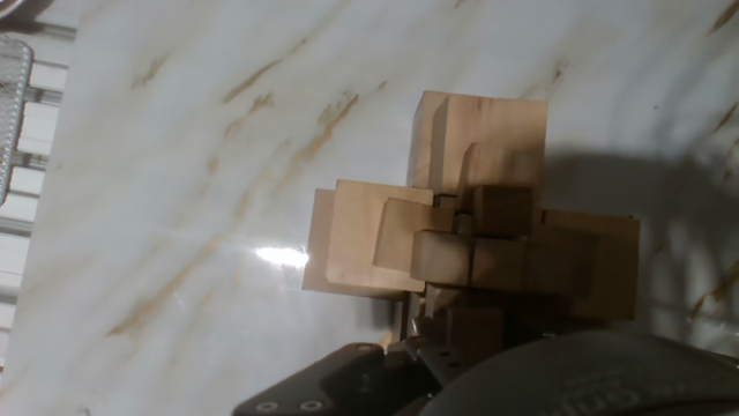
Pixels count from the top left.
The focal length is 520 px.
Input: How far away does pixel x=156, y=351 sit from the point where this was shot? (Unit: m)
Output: 0.35 meters.
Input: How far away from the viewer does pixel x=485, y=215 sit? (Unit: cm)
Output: 21 centimeters.
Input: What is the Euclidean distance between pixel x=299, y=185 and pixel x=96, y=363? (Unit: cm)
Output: 18 centimeters.
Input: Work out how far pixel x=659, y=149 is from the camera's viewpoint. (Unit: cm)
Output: 37 centimeters.
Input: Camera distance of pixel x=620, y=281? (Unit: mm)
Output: 253 millimeters.
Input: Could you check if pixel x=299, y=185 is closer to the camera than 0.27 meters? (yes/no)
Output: No.
